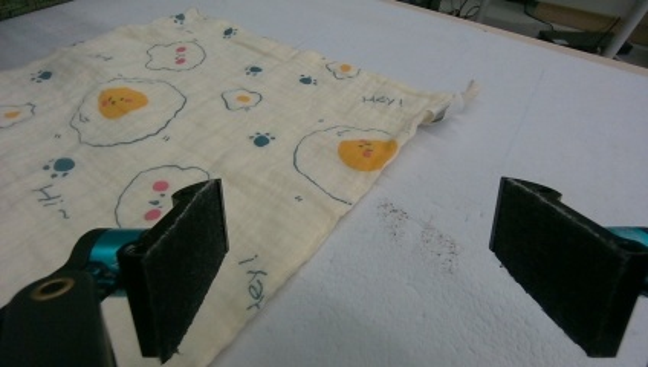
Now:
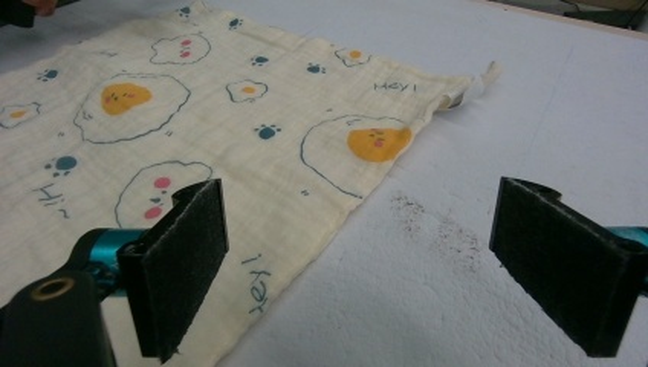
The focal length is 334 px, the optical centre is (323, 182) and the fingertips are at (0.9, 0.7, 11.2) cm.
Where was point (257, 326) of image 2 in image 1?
[254, 321]
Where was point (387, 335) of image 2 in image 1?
[373, 330]
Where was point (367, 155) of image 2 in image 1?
[356, 164]
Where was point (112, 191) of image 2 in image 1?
[111, 193]
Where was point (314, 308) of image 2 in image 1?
[306, 305]
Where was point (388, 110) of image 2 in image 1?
[376, 123]
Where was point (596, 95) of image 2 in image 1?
[565, 114]
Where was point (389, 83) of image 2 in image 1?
[377, 97]
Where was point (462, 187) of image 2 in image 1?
[442, 196]
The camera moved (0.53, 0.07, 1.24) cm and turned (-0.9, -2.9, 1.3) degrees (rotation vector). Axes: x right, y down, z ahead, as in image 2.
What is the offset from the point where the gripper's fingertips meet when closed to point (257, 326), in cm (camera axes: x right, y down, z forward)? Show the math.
In image 1: (254, 321)
Lens distortion: small
With the camera's turn undone = (254, 321) rotated by (0.9, 2.9, -1.3) degrees = (275, 315)
Parallax in x = 275 - 257 = 18 px
Pixels from centre = 275 - 323 = -48 px
Depth = (focal length * move right - pixels from centre * move ahead) / parallax = (334 * 0.53 - (-48) * 1.24) / 18 = (177.02 - (-59.52)) / 18 = 236.54 / 18 = 13.1 cm
Right of the camera = (x - centre x) * depth / focal length = (257 - 323) * 13.1 / 334 = -2.6 cm
Down from the camera = (y - centre y) * depth / focal length = (326 - 182) * 13.1 / 334 = 5.6 cm
From the fingertips = (right, down, depth) - fingertips = (-2.6, 5.6, 13.1) - (0.9, 0.7, 11.2) = (-3.5, 4.9, 1.9) cm
Is that point where the fingertips would close? no
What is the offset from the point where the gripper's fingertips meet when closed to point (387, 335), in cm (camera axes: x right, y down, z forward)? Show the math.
In image 1: (373, 330)
Lens distortion: small, but there's too little parallax to triangulate reliably
Depth by eye: about 12.9 cm
Right of the camera = (x - centre x) * depth / focal length = (387 - 323) * 12.9 / 334 = 2.5 cm
Down from the camera = (y - centre y) * depth / focal length = (335 - 182) * 12.9 / 334 = 5.9 cm
From the fingertips = (right, down, depth) - fingertips = (2.5, 5.9, 12.9) - (0.9, 0.7, 11.2) = (1.6, 5.2, 1.7) cm
Is that point where the fingertips would close? no
